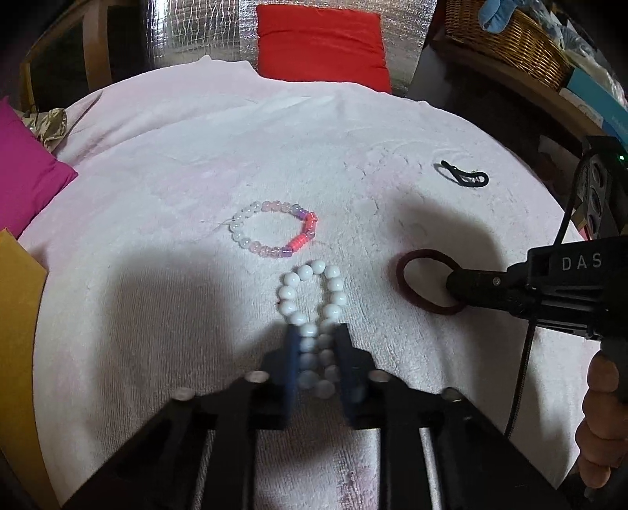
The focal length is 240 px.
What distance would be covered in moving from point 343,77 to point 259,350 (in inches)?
27.00

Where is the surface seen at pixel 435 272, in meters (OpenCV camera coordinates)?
(0.085, 0.002, 0.152)

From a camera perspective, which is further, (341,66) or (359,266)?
(341,66)

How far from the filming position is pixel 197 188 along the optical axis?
174 mm

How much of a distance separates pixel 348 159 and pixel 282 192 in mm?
82

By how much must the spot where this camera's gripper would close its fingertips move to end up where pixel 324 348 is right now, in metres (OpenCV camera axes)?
(0.006, 0.005, -0.013)

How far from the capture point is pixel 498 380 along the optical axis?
0.11 m

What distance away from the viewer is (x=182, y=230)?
0.15 m

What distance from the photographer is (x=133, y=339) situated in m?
0.10

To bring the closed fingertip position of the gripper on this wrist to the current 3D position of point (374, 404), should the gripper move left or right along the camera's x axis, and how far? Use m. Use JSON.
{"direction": "right", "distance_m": 0.020}

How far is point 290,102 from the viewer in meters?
0.32

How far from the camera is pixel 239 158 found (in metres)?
0.20

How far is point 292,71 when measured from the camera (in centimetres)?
46.4

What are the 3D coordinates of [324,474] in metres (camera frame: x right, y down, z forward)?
(0.005, 0.094, 0.081)

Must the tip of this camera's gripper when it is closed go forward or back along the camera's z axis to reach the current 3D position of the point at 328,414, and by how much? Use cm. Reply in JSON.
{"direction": "back", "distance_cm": 3.1}

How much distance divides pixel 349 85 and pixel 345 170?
0.38 metres

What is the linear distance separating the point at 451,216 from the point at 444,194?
3.2 cm

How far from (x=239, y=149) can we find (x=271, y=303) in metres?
0.17

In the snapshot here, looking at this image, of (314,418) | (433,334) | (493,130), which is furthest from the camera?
(493,130)

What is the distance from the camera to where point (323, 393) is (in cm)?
10.4

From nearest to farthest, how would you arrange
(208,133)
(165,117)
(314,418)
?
(314,418) → (208,133) → (165,117)

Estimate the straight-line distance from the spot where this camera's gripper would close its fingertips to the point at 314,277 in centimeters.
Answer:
3.3

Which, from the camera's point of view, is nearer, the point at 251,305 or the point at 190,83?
the point at 251,305

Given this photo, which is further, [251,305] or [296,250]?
[296,250]

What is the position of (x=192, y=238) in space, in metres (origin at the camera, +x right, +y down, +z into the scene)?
(-0.082, -0.021, 0.147)

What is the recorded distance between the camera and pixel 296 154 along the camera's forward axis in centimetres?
21.1

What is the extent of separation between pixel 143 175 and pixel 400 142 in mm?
296
